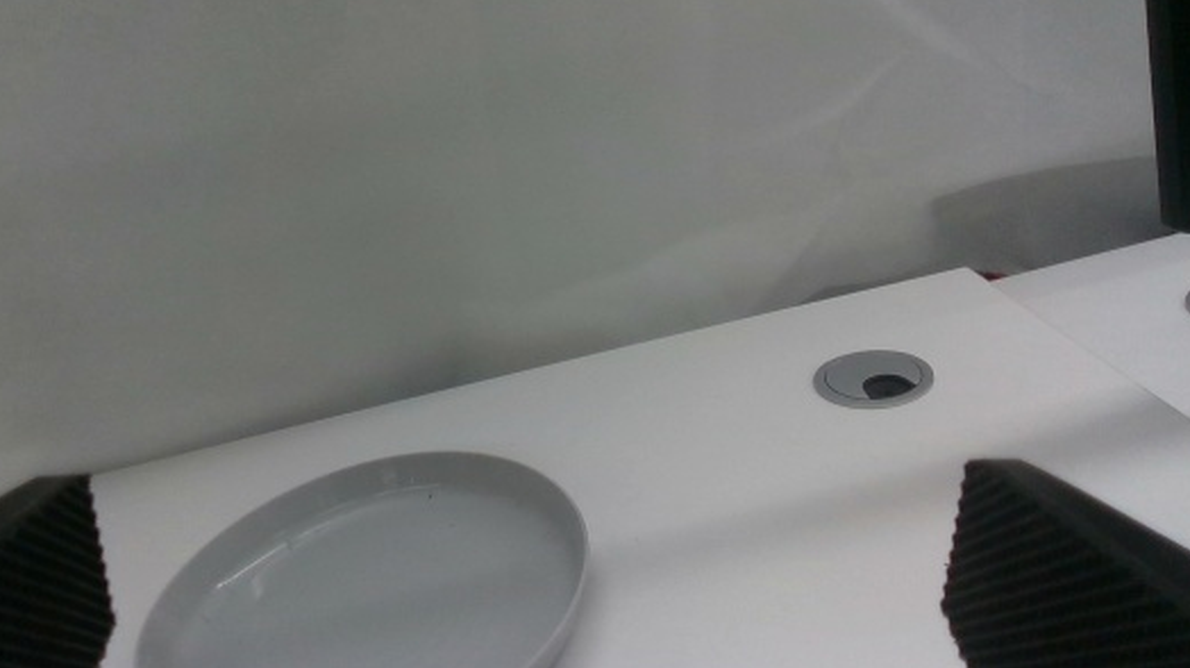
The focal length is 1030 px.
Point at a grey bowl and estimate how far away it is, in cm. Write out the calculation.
Pixel: (371, 564)
Endpoints: (187, 564), (584, 564)
Apparent size = 584 - 187 = 397 px
Real size ≈ 18.1 cm
Distance from the camera = focal length × real size / apparent size = 1030 × 18.1 / 397 = 47.0 cm
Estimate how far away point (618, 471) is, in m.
0.495
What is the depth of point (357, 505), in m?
0.508
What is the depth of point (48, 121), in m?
0.554
